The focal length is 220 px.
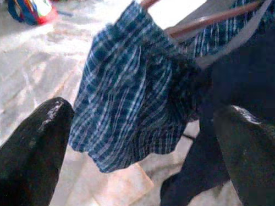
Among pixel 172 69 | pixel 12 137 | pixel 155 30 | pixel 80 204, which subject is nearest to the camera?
pixel 12 137

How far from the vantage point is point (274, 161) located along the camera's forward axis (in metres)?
0.066

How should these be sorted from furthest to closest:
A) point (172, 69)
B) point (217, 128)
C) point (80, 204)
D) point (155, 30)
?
point (80, 204)
point (172, 69)
point (155, 30)
point (217, 128)

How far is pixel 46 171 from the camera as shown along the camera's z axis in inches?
2.77

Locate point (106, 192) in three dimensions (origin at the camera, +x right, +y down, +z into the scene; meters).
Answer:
(-0.115, 0.331, 0.808)

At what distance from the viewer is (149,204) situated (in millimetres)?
794

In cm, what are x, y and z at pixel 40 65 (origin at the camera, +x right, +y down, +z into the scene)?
(-56.9, -22.2, 127.5)

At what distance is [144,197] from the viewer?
2.653 ft

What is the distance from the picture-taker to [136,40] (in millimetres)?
201

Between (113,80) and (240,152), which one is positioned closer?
(240,152)

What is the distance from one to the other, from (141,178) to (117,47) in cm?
74.2

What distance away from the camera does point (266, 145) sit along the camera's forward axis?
0.232 ft

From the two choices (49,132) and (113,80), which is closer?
(49,132)

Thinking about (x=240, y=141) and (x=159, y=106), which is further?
(x=159, y=106)

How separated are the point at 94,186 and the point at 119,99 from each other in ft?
2.219

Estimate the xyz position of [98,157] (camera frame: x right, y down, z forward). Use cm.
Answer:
(-5.1, 7.2, 28.8)

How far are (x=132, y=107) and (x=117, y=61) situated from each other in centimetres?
5.6

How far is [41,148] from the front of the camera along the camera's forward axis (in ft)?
0.218

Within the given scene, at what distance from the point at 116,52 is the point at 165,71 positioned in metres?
0.064

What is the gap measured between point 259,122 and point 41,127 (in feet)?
0.243

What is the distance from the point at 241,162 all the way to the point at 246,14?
224 mm

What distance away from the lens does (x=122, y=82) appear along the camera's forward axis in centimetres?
22.4

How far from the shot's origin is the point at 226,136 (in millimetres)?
94
